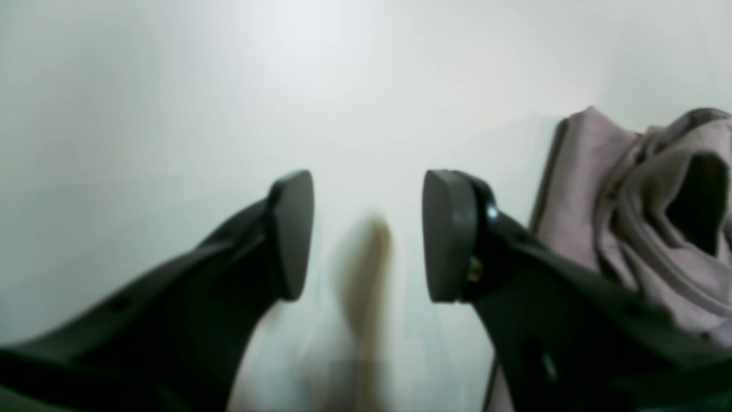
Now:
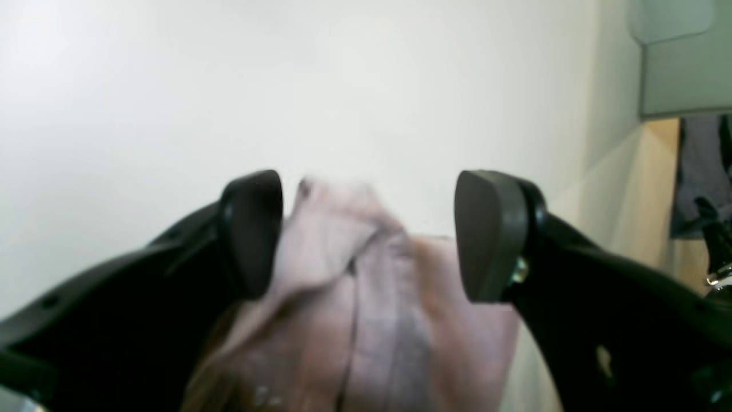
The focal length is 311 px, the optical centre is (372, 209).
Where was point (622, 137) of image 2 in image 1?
out of view
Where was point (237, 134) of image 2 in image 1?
[657, 24]
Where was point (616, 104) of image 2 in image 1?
out of view
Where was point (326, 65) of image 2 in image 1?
[709, 0]
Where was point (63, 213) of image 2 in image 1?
[578, 31]
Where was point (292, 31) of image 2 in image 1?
out of view
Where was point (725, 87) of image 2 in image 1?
out of view
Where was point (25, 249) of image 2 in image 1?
[558, 44]
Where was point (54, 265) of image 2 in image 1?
[564, 61]
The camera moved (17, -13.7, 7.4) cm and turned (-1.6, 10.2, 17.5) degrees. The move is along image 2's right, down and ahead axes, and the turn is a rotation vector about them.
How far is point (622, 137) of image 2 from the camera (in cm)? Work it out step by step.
Match in image 1: out of view, so can't triangulate
Depth by eye ≈ 39.2 cm
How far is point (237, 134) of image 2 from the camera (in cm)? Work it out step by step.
Match in image 1: (657, 24)
Lens distortion: small
Corrected for the turn = (657, 24) rotated by (1.6, -10.2, -17.5) degrees = (514, -28)
Shift in x = 514 − 237 = 277 px
Pixels from centre = 514 − 372 = 142 px
Depth = (focal length × move right − pixels from centre × move ahead) ÷ shift = (311 × 17 − 142 × 7.4) ÷ 277 = (5287 − 1050.8) ÷ 277 = 4236.2 ÷ 277 = 15.3 cm
